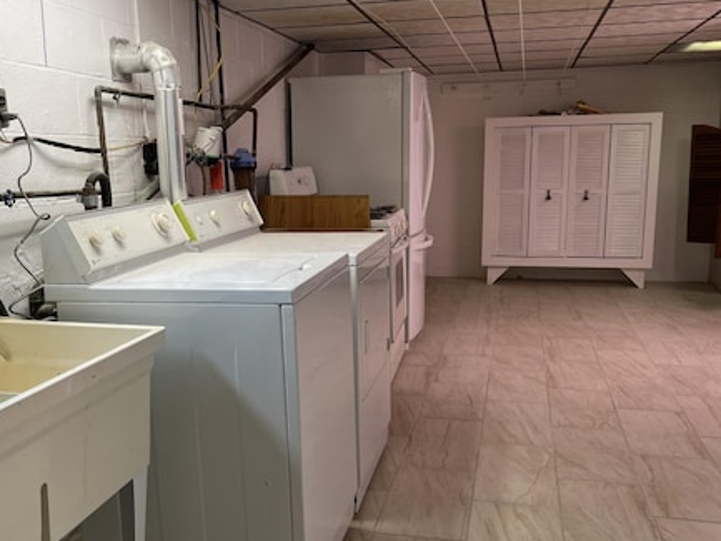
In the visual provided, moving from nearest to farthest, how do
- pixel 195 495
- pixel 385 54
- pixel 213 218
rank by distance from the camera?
pixel 195 495 < pixel 213 218 < pixel 385 54

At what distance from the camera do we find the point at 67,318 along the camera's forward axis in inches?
77.9

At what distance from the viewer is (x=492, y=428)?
351cm

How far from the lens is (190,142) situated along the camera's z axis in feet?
11.0

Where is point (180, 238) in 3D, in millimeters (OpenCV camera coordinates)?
(-616, -108, 2557)

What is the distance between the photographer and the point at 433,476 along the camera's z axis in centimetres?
298

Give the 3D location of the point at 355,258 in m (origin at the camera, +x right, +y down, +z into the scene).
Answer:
(-0.02, -0.04, 2.48)

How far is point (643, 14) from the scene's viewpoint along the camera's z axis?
173 inches

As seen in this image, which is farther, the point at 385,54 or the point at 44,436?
the point at 385,54

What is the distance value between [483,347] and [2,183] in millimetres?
3484

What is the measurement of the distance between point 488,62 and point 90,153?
14.9 feet

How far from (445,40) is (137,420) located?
4037 mm

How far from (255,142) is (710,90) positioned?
4.86 meters

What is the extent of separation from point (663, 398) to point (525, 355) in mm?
1002

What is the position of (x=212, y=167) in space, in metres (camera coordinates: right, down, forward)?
(-0.70, -0.48, 3.53)

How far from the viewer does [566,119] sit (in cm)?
692

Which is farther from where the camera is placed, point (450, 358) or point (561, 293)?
point (561, 293)

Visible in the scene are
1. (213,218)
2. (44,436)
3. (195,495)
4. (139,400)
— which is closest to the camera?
(44,436)

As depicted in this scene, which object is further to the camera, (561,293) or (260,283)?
(561,293)

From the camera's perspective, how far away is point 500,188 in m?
7.11

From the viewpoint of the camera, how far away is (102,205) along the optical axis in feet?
8.15

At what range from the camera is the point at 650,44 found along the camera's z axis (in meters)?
5.69

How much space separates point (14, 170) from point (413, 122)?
2.92m
